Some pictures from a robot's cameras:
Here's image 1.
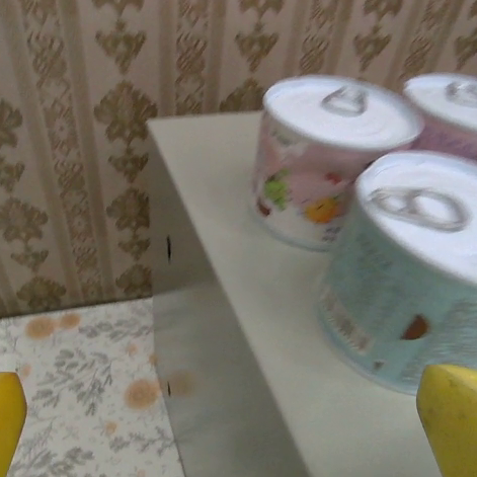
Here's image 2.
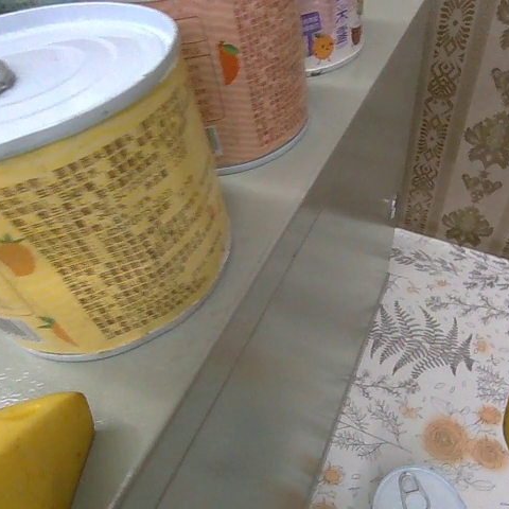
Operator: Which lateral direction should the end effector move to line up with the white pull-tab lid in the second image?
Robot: right
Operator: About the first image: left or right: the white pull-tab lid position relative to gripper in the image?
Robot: right
